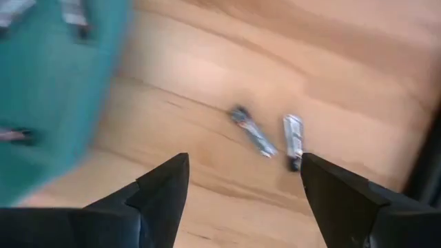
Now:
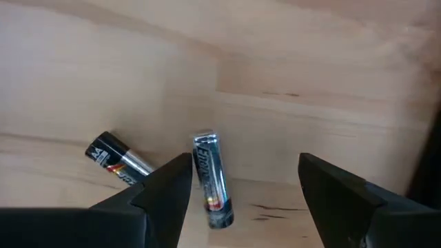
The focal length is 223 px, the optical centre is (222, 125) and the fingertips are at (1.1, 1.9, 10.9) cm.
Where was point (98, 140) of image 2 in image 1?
[236, 109]
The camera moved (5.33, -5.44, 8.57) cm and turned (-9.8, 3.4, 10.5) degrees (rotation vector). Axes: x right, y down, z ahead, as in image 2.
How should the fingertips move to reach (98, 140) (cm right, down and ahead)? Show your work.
Match in image 1: (236, 109)
Lens distortion: small
With the camera's turn undone = (236, 109) rotated by (9.8, -3.4, -10.5) degrees = (216, 69)
Disparity in x = 216 - 98 = 118 px
Pixels from centre = 216 - 222 = -6 px
Depth = (focal length * move right - pixels from centre * move ahead) / disparity = (223 * 5.33 - (-6) * 8.57) / 118 = (1188.59 - (-51.42)) / 118 = 1240.01 / 118 = 10.5 cm
Right of the camera = (x - centre x) * depth / focal length = (98 - 222) * 10.5 / 223 = -5.8 cm
Down from the camera = (y - centre y) * depth / focal length = (140 - 125) * 10.5 / 223 = 0.7 cm
From the fingertips = (right, down, depth) - fingertips = (-5.8, 0.7, 10.5) - (1.1, 1.9, 10.9) = (-6.9, -1.2, -0.4) cm
Between the fingers? no
